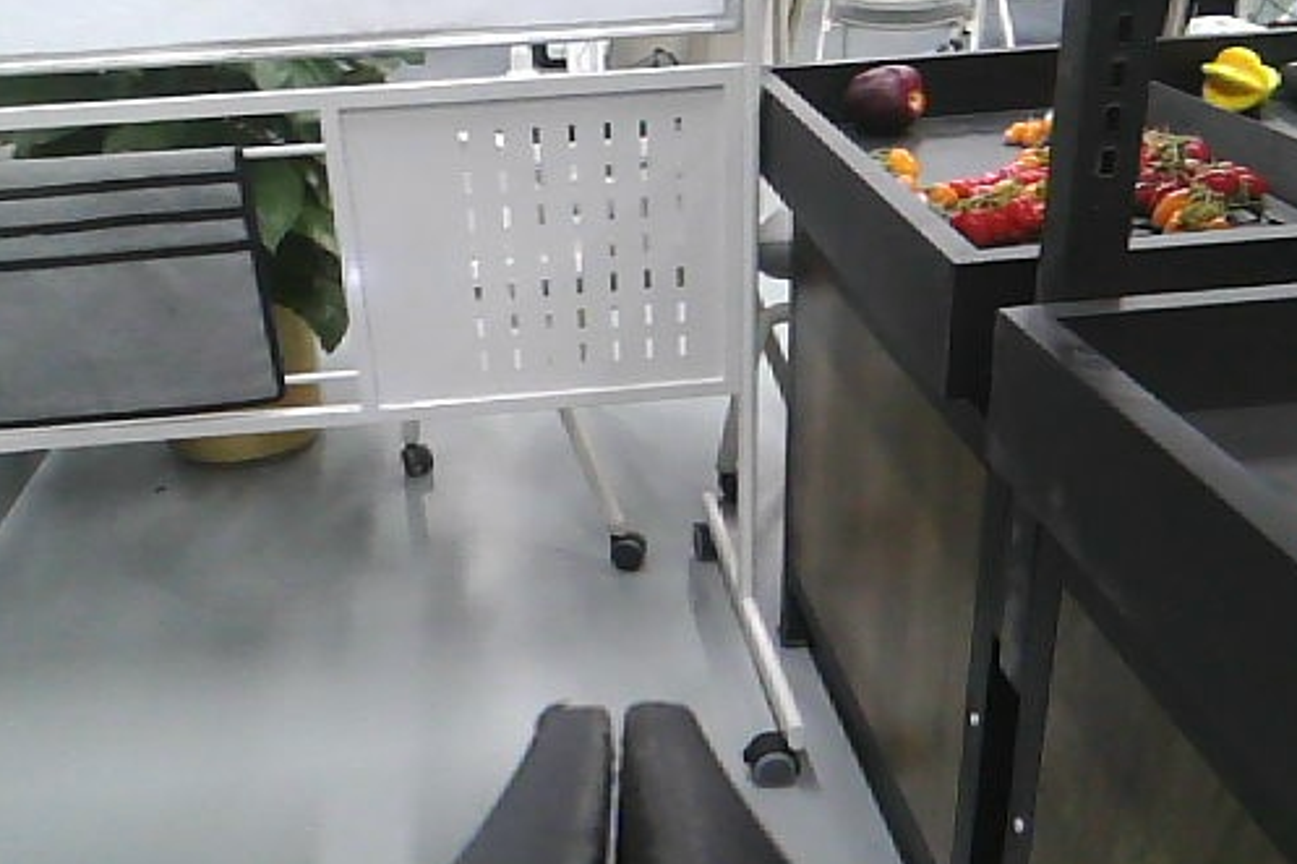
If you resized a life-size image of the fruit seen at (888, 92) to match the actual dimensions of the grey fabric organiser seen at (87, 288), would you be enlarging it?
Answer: yes
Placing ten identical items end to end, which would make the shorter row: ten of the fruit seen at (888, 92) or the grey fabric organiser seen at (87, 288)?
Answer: the fruit
